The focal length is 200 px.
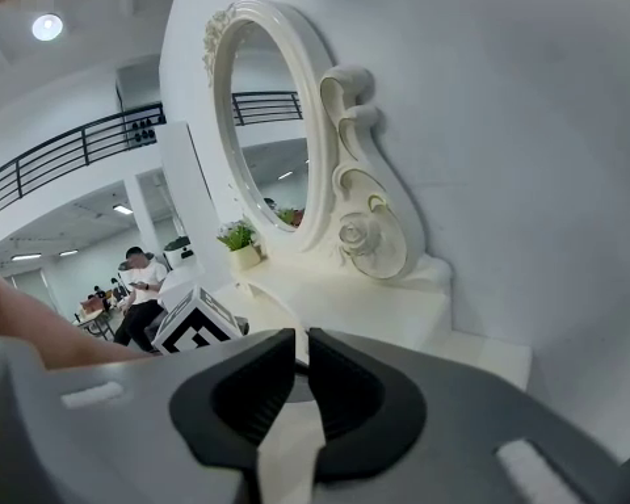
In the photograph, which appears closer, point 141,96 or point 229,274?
point 229,274

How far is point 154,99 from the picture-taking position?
8.294 ft

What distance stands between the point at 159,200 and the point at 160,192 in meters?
0.17

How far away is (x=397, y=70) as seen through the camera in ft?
0.59

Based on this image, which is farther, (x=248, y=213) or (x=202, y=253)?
(x=202, y=253)

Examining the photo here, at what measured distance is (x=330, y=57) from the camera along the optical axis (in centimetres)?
22.4

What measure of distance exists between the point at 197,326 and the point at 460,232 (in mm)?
313

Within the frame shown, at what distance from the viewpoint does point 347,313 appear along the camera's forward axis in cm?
29.5

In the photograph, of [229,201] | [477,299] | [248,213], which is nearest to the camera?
[477,299]

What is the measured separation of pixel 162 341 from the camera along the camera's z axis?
149mm

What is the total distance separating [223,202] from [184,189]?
0.45 meters

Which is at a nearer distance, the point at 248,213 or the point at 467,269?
the point at 467,269

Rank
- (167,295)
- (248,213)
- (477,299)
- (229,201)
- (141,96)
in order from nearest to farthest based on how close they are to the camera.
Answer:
(477,299) < (248,213) < (229,201) < (167,295) < (141,96)

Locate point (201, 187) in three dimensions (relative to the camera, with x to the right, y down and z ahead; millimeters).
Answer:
(-832, -468, 1266)

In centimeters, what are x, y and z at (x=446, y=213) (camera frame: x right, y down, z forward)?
(16.9, -4.6, 22.7)

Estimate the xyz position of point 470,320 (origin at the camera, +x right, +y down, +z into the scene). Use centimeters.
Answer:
(23.4, 10.7, 25.4)

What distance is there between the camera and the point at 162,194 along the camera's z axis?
3.43 m

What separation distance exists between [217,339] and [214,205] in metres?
1.39

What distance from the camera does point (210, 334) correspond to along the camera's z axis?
165mm

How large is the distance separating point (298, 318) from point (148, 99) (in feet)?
16.32

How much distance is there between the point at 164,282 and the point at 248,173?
4.706ft

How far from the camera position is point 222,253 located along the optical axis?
140.9 centimetres

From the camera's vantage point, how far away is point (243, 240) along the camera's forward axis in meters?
0.68
